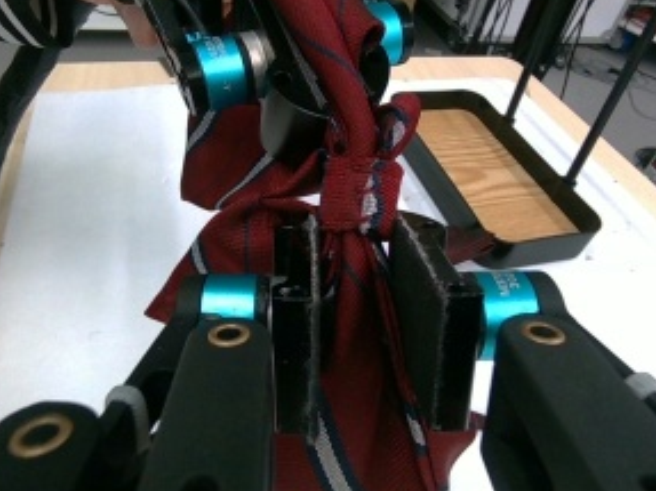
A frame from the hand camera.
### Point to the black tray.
<515, 238>

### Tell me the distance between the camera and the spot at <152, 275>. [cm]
Approximately 31.6 centimeters

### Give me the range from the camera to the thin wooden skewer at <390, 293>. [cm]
I can't see the thin wooden skewer here.

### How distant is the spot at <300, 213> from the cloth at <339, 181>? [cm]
Approximately 1.0 centimeters

